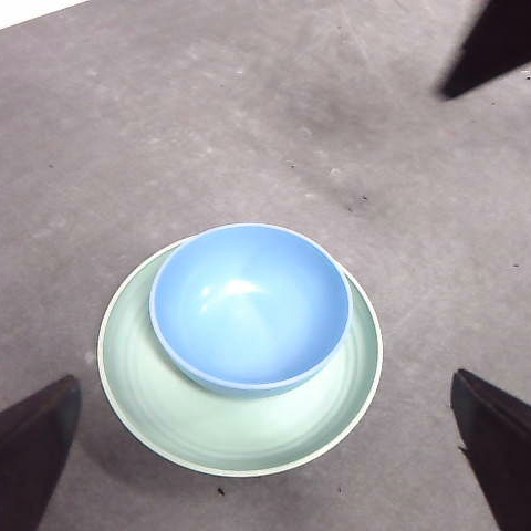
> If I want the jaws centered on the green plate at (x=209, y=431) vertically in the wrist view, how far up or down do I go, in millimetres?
142 mm down.
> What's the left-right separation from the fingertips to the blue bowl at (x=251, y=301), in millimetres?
14 mm left.
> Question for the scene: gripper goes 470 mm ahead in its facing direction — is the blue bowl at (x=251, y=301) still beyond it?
No.
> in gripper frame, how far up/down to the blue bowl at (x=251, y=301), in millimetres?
95 mm down.
